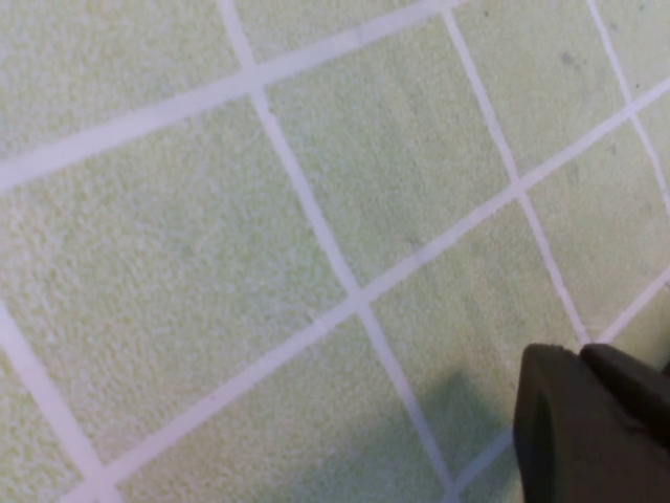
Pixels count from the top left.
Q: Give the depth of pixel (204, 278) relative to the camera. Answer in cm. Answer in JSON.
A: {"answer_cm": 9}
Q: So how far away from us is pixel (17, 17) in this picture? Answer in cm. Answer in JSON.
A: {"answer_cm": 9}
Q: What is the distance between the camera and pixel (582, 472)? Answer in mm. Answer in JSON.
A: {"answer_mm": 73}
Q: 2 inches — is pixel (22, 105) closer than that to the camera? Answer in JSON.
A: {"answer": false}
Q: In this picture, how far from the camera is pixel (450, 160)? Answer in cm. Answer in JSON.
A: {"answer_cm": 12}
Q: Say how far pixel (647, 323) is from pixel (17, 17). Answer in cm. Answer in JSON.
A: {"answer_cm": 14}
